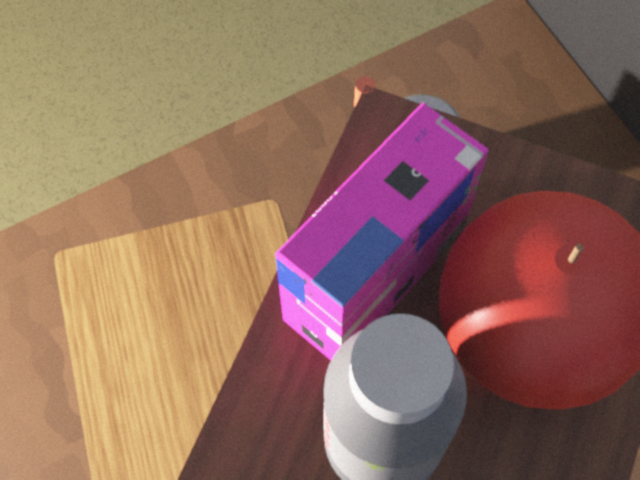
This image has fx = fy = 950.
Question: Please report the distance between the lens and the box at (379, 230). Use mm. Digits only.
Answer: 325

Question: What's the z-distance of the bottle at (392, 401) from the camera, in mm? Digits only.
Answer: 272

Question: Say which is nearer to the lens: the point at (144, 313) or the point at (612, 270).
Answer: point at (612, 270)

Question: What margin of depth does the point at (379, 281) have over the point at (428, 429), in mm? Digits only.
Answer: 46

Question: Figure out whether the point at (351, 288) or the point at (453, 110) is nearer the camera.
Answer: point at (351, 288)

Question: Calculate the distance from the bottle at (392, 401) to the box at (379, 230). Use mm. Digits only.
Answer: 73

Question: Determine whether the point at (113, 290) is positioned at a distance of less than 1900 millimeters from the camera.
Answer: Yes

